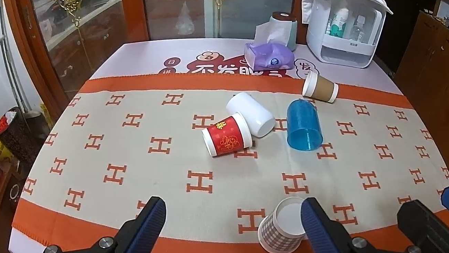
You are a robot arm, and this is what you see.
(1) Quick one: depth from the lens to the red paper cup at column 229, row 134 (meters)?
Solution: Approx. 0.379 meters.
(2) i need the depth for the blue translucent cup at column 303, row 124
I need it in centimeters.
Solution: Approx. 40.0 centimeters.
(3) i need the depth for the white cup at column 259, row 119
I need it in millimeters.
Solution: Approx. 416 millimeters.
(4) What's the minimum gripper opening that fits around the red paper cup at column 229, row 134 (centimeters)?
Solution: Approx. 8.2 centimeters.
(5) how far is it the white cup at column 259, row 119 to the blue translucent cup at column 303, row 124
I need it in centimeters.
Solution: Approx. 8.8 centimeters.
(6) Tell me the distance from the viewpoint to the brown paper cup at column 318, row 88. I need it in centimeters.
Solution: Approx. 51.0 centimeters.
